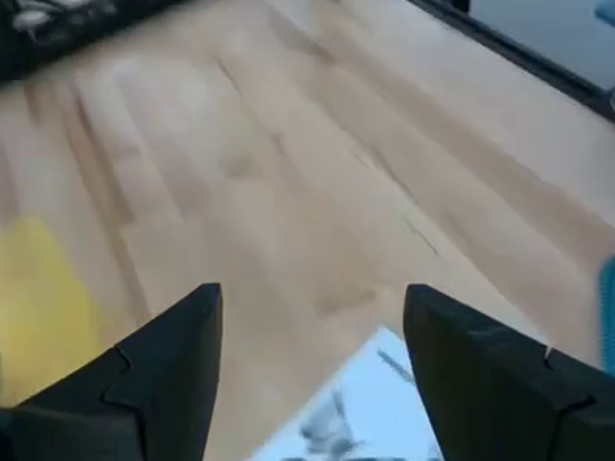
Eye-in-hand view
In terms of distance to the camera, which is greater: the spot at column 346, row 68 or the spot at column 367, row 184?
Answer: The spot at column 346, row 68
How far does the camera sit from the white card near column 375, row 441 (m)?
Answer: Around 0.241 m
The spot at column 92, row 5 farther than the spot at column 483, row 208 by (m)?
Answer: Around 0.234 m
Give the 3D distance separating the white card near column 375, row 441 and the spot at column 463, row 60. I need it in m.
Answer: Around 0.328 m
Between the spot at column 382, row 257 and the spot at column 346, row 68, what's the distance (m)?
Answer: Around 0.212 m
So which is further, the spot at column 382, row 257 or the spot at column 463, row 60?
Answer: The spot at column 463, row 60
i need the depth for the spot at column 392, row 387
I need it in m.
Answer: Around 0.260 m
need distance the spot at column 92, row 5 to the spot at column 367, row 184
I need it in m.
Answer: Around 0.426 m
